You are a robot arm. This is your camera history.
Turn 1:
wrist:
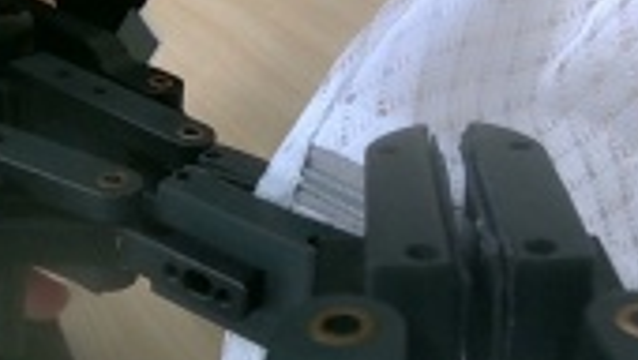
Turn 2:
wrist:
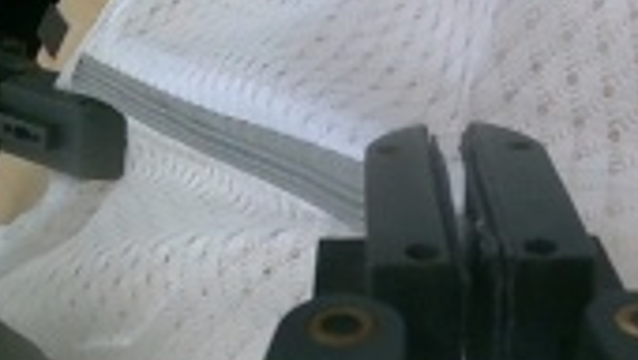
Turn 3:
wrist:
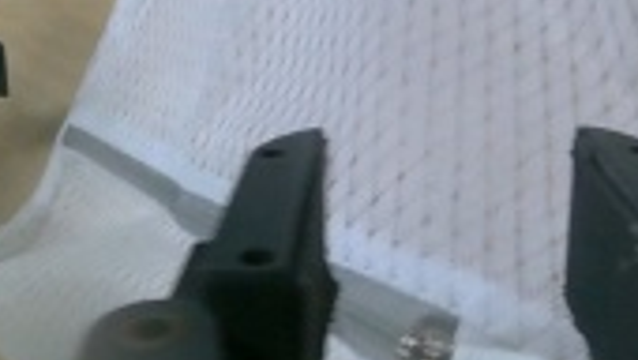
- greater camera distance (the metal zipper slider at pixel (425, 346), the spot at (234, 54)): spot at (234, 54)
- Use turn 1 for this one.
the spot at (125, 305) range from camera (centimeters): 30.5
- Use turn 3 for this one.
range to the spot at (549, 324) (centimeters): 15.7
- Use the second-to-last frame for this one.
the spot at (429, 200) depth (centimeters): 8.8
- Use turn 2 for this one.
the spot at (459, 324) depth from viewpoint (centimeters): 7.8
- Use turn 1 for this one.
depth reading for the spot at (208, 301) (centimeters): 13.4
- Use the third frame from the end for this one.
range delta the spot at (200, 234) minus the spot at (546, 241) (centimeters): 6.2
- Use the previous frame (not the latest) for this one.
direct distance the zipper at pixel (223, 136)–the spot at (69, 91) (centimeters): 6.4
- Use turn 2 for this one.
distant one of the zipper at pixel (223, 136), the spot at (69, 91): spot at (69, 91)
